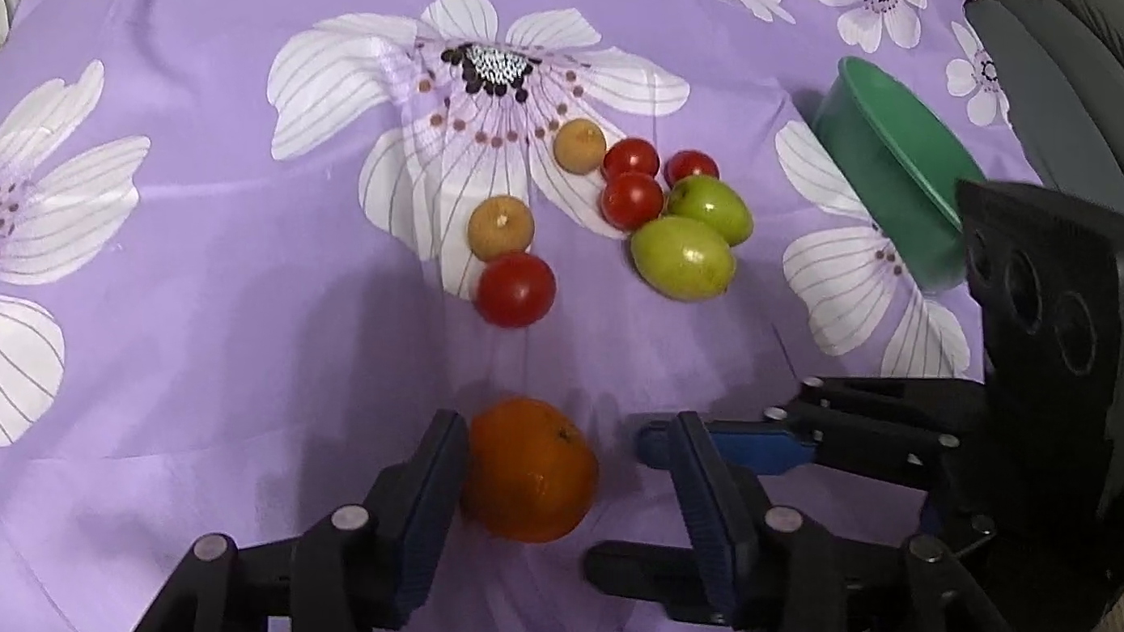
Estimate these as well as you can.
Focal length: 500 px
### Would the flowered purple cloth located at (324, 15) be on the right or left hand side of a person facing the camera head-on?
(A) left
(B) right
B

### Measuring x from the photo's centre, increasing to the right, is the green bowl located at (905, 165)'s horizontal error negative or positive?
(A) negative
(B) positive
B

